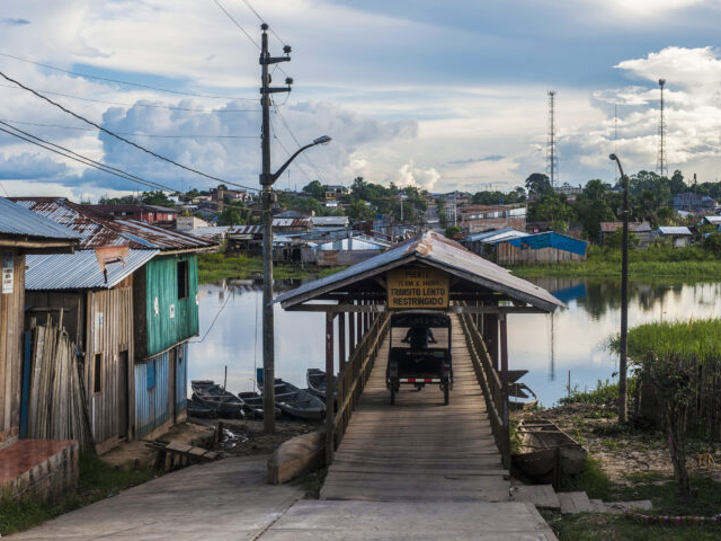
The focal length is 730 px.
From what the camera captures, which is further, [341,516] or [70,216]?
[70,216]

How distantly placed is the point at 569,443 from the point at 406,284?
3.39 m

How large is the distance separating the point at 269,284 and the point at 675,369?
32.2ft

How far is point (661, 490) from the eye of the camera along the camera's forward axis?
9914 millimetres

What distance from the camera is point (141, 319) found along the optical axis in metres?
14.7

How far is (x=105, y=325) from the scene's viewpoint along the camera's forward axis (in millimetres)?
13153

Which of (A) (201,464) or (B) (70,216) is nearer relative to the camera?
(A) (201,464)

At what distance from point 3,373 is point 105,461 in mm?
3286

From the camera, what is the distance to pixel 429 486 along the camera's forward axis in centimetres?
916

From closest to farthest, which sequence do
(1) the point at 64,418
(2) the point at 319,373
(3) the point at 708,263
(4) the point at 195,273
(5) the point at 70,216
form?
(1) the point at 64,418, (5) the point at 70,216, (4) the point at 195,273, (2) the point at 319,373, (3) the point at 708,263

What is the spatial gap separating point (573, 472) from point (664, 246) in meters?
57.8

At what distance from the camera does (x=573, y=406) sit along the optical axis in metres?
19.2

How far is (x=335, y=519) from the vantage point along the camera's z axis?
760 centimetres

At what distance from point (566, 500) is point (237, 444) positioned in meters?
8.66

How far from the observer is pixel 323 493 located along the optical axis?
8996 millimetres

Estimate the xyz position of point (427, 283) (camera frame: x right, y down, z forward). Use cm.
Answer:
(97, 19, 1048)

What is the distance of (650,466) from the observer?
1192cm

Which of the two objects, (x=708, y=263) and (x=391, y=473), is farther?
(x=708, y=263)

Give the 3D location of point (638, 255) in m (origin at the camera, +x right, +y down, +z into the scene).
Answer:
(23.04, -1.26, 60.44)

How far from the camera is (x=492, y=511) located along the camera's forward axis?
7.96m

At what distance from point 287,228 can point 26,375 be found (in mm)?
66772

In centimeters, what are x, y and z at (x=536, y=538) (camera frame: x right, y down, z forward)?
(165, 251, 682)

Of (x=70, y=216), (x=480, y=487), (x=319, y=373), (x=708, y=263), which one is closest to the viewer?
(x=480, y=487)
